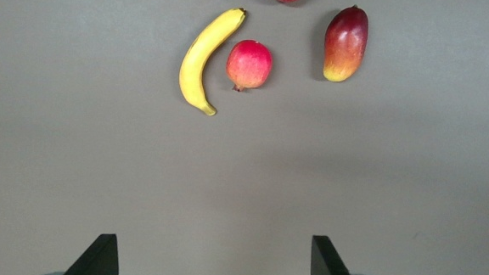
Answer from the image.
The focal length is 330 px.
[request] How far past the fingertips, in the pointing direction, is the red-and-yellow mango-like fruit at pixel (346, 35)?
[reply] 36.9 centimetres
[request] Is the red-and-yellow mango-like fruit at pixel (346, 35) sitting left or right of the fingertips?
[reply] right
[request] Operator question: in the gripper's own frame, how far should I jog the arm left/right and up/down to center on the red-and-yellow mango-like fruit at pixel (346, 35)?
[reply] 18.5 centimetres right, then 17.7 centimetres up
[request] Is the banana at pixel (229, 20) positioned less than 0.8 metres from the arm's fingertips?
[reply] yep
